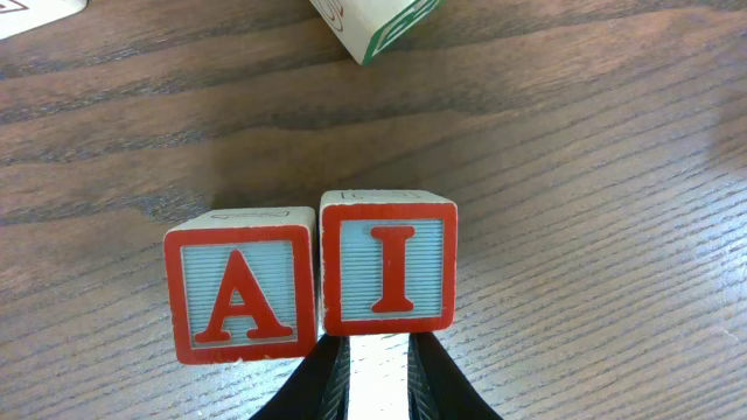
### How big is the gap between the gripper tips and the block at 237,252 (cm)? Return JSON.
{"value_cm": 4.1}

